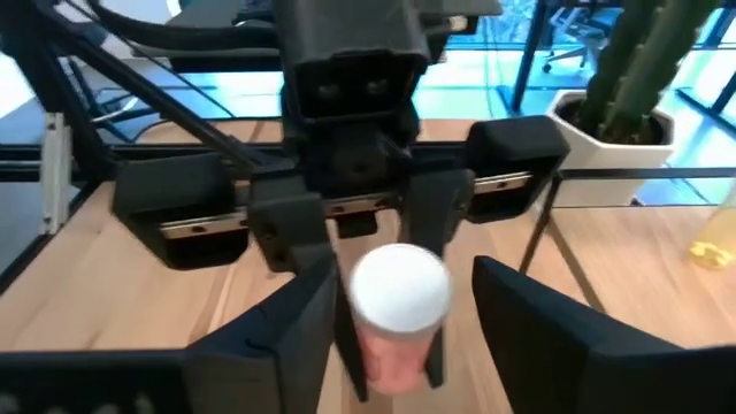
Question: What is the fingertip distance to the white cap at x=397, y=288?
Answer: Around 0.5 in, I'd say.

